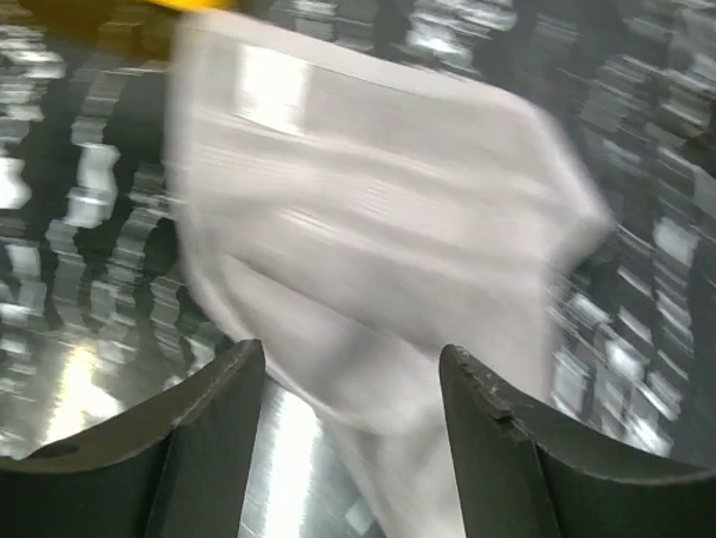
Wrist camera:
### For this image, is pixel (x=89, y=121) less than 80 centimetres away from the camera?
Yes.

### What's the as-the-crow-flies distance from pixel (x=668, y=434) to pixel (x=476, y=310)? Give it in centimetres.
It's about 18.9 centimetres.

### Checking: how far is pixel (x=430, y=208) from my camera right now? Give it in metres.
Looks like 0.386 metres.

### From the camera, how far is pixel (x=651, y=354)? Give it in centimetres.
Depth: 41.9 centimetres.

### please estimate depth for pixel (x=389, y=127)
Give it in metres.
Maybe 0.386 metres.

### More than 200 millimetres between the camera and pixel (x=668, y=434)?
Yes.

